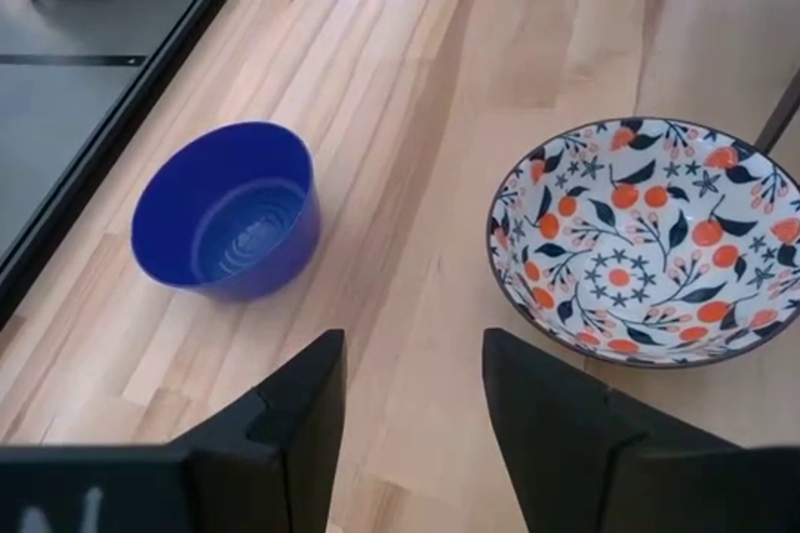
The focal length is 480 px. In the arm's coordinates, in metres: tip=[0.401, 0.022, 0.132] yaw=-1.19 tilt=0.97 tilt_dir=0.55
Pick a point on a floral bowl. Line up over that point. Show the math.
Floral bowl: pixel (652, 239)
Spot straight below the gripper: (470, 476)
Error right in the image ≈ 0.103 m
Error up in the image ≈ 0.100 m
Image right, in the arm's axes = (cos(yaw), sin(yaw)) = (cos(-1.19), sin(-1.19)) = (0.372, -0.928)
Image up, in the arm's axes = (-sin(yaw), cos(yaw)) = (0.928, 0.372)
Move = error right × image right + error up × image up = 0.103 × (0.372, -0.928) + 0.100 × (0.928, 0.372) = (0.131, -0.058) m
Target = tip + move = (0.401, 0.022) + (0.131, -0.058) = (0.532, -0.036) m
Distance to move = √(0.131² + (-0.058)²) = 0.143 m
Lined up already (within 0.02 m)? 0.143 ≥ 0.02, so no
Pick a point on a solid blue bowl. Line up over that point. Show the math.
Solid blue bowl: pixel (225, 210)
Spot straight below the gripper: (470, 476)
Error right in the image ≈ -0.149 m
Error up in the image ≈ 0.179 m
Image right, in the arm's axes = (cos(yaw), sin(yaw)) = (cos(-1.19), sin(-1.19)) = (0.372, -0.928)
Image up, in the arm's axes = (-sin(yaw), cos(yaw)) = (0.928, 0.372)
Move = error right × image right + error up × image up = -0.149 × (0.372, -0.928) + 0.179 × (0.928, 0.372) = (0.111, 0.205) m
Target = tip + move = (0.401, 0.022) + (0.111, 0.205) = (0.512, 0.227) m
Distance to move = √(0.111² + 0.205²) = 0.233 m
Lined up already (within 0.02 m)? 0.233 ≥ 0.02, so no
